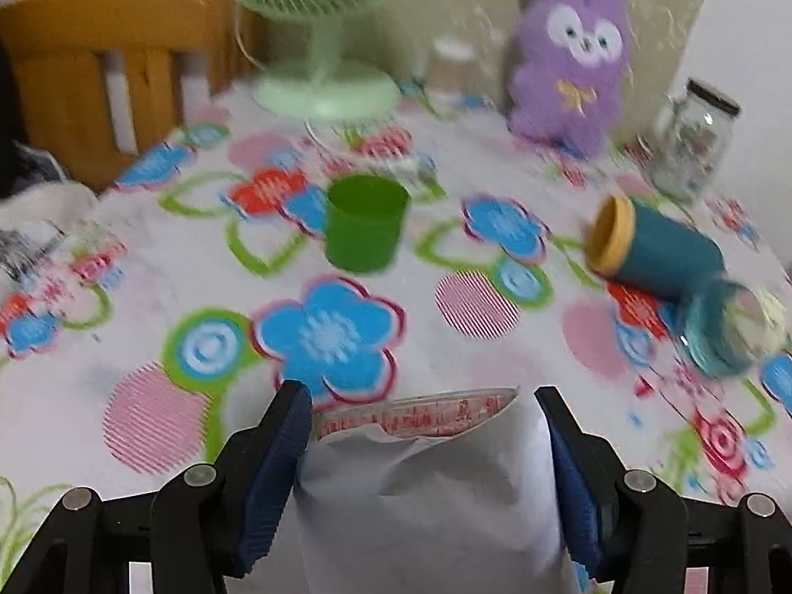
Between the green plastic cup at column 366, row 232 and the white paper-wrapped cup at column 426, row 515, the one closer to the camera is the white paper-wrapped cup.
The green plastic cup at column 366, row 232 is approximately 0.05 metres in width.
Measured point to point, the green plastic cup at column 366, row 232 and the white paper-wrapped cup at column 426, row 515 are 0.20 metres apart.
